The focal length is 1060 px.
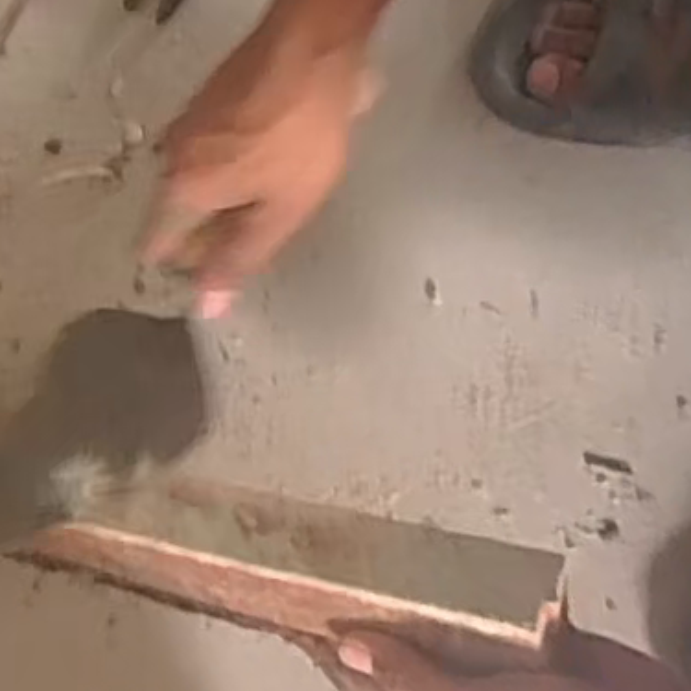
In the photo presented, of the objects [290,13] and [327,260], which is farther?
[327,260]

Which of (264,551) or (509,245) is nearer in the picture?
(264,551)

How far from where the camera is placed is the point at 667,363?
1.920 feet

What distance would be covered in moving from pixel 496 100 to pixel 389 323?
134 mm

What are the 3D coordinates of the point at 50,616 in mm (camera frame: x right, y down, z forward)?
(-152, 138, 564)

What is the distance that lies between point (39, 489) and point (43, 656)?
0.140m

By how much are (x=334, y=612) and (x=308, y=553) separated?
0.084 ft

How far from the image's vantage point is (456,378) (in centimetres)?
58.5

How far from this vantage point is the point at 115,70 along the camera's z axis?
1.907 feet

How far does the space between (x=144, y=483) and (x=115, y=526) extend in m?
0.022

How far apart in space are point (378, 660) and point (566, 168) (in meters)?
0.288

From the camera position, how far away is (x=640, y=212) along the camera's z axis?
1.917 feet

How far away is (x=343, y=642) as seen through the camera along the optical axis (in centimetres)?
44.9

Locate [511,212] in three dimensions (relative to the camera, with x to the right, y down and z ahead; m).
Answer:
(0.091, -0.073, 0.587)

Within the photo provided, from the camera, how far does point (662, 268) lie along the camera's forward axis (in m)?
0.585

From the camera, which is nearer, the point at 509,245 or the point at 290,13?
the point at 290,13

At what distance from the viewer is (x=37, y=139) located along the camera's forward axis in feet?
1.902

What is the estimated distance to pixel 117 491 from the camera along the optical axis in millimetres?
463

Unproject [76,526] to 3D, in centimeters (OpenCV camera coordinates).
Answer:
(-11.5, 7.6, 46.1)

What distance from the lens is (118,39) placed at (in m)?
0.581

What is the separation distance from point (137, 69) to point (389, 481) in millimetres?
266
